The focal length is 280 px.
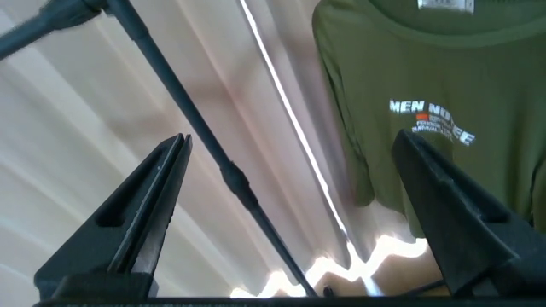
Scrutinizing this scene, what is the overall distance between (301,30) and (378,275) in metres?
0.93

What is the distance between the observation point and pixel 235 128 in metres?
0.65

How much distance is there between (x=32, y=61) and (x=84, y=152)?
213 millimetres

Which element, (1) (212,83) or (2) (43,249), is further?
(2) (43,249)

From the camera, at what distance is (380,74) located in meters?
0.43

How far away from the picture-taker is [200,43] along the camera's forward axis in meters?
0.51

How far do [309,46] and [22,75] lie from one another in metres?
0.55

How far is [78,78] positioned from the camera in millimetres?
531

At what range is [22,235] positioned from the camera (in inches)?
30.22

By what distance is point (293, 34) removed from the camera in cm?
53.6

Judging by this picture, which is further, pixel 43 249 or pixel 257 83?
pixel 43 249

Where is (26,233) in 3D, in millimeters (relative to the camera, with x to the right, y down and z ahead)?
(-676, 220, 765)

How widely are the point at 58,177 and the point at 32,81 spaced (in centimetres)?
25.3

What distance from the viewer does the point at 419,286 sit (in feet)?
3.08

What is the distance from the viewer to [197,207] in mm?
798

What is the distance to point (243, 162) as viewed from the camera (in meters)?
0.71

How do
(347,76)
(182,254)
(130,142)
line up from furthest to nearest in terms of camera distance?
1. (182,254)
2. (130,142)
3. (347,76)

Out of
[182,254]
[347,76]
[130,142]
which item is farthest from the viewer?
[182,254]

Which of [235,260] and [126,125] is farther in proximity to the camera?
[235,260]

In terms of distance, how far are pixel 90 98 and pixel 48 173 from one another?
25.2 cm

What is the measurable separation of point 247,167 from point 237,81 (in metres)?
0.24

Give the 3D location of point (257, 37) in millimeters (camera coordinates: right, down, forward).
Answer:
(-23, -221, 525)

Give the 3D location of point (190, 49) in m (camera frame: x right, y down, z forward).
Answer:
(-0.148, -0.199, 0.522)
